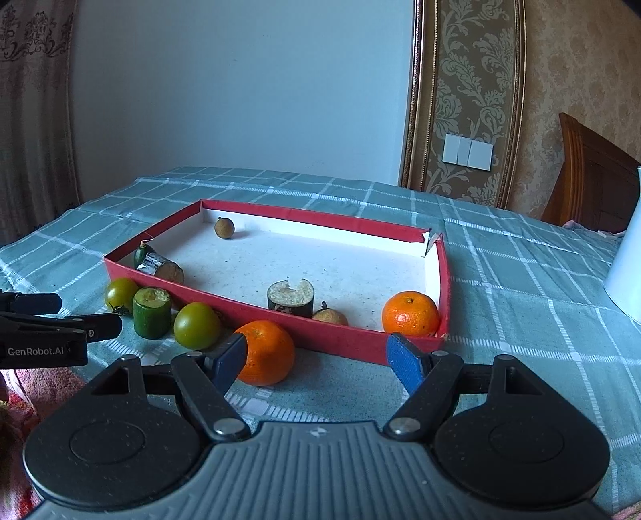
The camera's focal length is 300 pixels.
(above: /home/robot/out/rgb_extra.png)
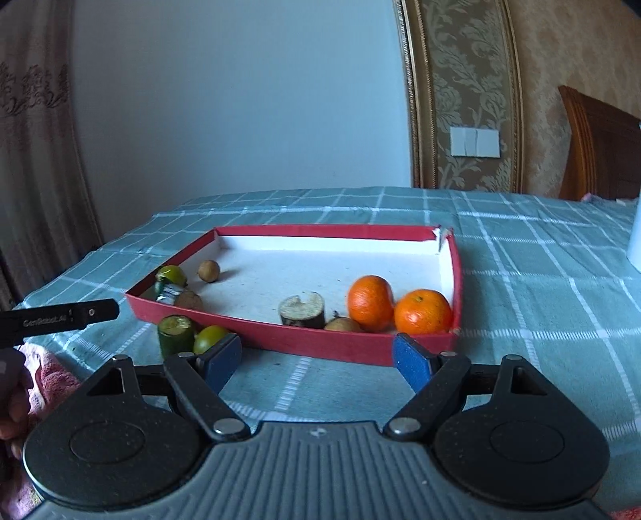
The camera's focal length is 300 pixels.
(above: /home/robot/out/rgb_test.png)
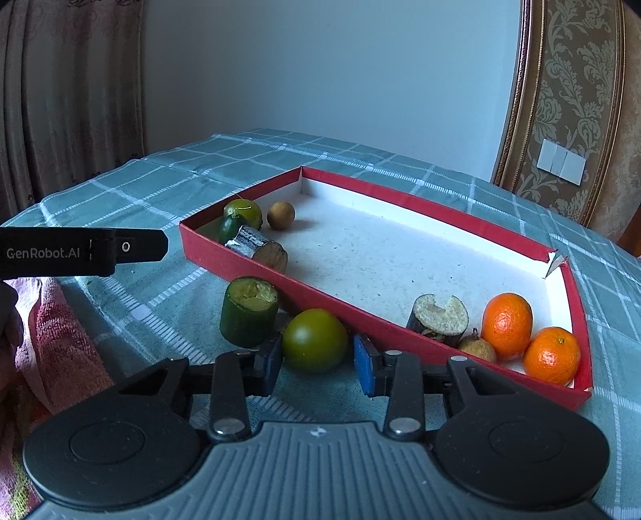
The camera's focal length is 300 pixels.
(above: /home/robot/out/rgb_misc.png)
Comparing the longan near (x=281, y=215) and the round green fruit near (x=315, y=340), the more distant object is the longan.
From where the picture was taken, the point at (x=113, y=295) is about 185 millimetres away.
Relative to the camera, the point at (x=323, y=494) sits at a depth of 39 millimetres.
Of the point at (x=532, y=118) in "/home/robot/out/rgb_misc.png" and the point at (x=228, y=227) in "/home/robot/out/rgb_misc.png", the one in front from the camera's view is the point at (x=228, y=227) in "/home/robot/out/rgb_misc.png".
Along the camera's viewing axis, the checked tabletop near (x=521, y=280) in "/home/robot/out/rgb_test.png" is 267 millimetres out.
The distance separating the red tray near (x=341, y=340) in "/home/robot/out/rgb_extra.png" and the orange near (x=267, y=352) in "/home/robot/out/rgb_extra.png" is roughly 51 millimetres.
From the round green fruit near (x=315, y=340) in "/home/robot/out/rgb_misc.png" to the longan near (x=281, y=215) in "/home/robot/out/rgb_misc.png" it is 150 millimetres.
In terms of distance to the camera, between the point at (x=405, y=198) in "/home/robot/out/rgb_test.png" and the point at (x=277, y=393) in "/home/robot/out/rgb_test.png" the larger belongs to the point at (x=405, y=198) in "/home/robot/out/rgb_test.png".
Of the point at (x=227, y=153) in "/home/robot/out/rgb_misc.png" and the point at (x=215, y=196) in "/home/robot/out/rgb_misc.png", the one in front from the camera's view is the point at (x=215, y=196) in "/home/robot/out/rgb_misc.png".
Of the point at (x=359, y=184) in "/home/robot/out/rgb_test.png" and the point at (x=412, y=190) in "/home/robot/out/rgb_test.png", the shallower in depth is the point at (x=412, y=190) in "/home/robot/out/rgb_test.png".
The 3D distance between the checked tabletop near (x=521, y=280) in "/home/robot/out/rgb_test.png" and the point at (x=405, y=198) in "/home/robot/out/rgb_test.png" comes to 333 millimetres.
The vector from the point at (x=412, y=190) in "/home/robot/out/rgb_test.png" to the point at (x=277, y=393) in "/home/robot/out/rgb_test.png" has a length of 541 millimetres.
